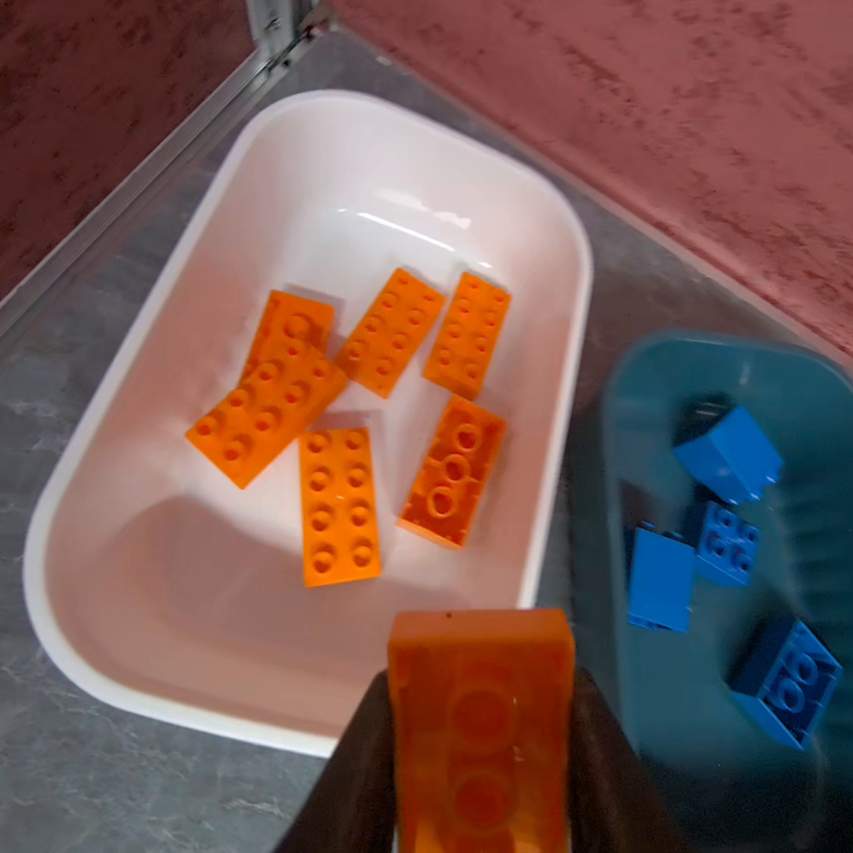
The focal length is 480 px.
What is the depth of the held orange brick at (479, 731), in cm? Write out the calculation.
True span ~ 2.8 cm
Opposite edges: (394, 731), (569, 731)
Span in the image = 569 - 394 = 175 px
Distance from the camera = focal length * true span / span in the image = 480 * 2.8 / 175 = 7.7 cm
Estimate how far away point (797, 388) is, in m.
0.264
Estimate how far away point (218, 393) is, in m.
0.227
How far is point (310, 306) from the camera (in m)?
0.244
